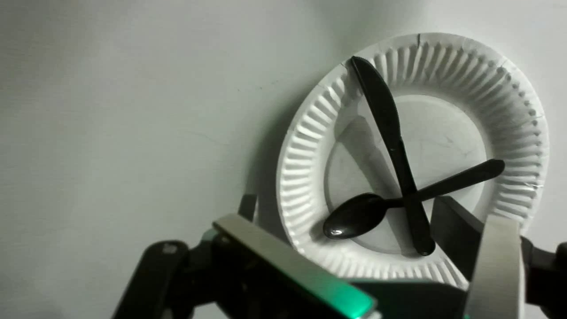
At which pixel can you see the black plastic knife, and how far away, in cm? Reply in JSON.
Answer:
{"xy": [391, 129], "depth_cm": 24.8}

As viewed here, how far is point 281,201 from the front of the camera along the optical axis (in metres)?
0.263

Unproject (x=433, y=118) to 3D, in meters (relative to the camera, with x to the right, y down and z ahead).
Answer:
(0.121, -0.034, 0.263)

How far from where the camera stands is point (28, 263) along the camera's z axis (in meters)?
0.280

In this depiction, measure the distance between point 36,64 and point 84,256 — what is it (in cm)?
16.0

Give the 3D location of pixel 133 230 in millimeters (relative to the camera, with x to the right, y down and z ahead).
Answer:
(-129, 59, 277)

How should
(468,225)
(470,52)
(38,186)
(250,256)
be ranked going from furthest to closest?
(38,186) → (470,52) → (468,225) → (250,256)

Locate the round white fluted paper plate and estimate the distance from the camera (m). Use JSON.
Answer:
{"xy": [443, 129], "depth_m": 0.265}

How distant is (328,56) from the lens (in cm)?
25.0

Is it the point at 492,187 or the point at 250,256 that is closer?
the point at 250,256

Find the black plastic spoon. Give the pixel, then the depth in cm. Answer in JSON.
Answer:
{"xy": [361, 214], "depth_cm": 27.1}

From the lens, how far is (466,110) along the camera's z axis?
0.260 metres

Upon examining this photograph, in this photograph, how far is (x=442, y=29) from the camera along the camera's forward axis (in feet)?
0.820

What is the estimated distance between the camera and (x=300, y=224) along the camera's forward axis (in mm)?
277

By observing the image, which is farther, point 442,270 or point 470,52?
point 442,270

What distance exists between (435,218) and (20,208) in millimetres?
312

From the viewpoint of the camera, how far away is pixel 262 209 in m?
0.278

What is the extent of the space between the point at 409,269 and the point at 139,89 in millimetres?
269

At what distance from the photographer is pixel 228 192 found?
0.273m

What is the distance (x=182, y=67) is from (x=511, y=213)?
29.0cm
